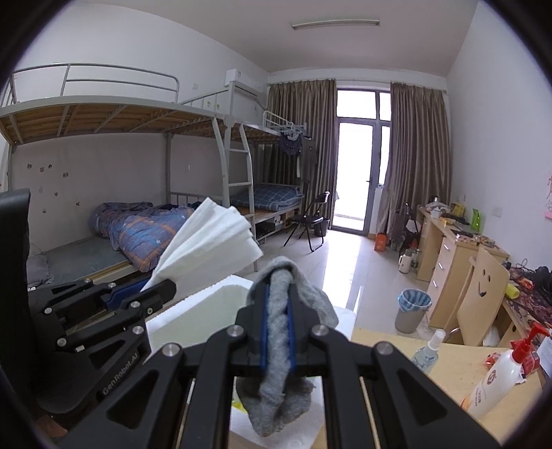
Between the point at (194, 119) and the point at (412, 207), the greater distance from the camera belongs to the point at (412, 207).
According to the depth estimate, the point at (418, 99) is 228 cm from the camera.
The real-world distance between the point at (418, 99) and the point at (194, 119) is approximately 330 cm.
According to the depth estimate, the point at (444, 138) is 224 cm from the camera.
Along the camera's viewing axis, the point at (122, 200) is 177 cm out.
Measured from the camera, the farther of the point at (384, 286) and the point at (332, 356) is the point at (384, 286).
